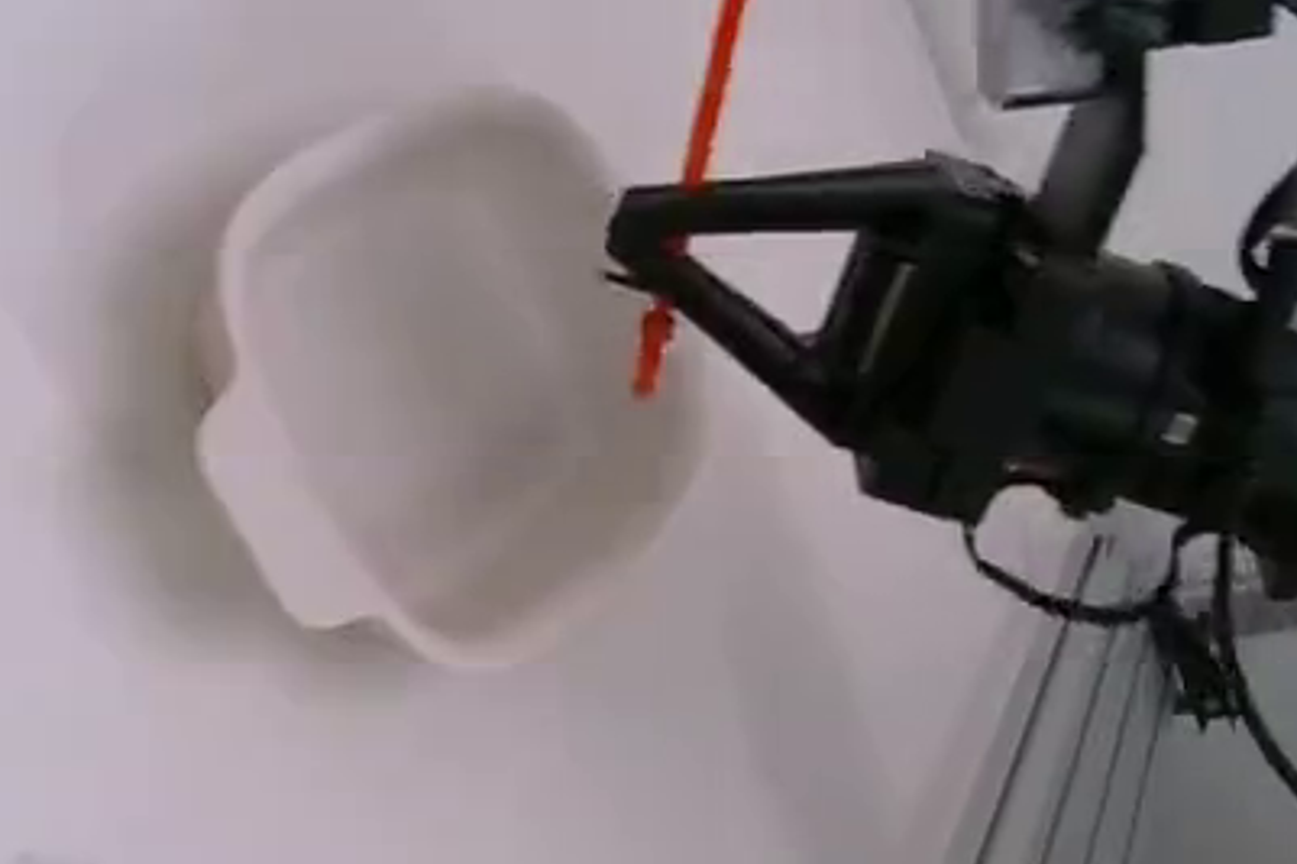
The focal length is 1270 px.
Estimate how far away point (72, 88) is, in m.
0.32
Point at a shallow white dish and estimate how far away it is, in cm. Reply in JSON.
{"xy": [428, 448], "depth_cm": 38.9}
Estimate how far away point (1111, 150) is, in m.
0.28
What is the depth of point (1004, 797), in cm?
64.4
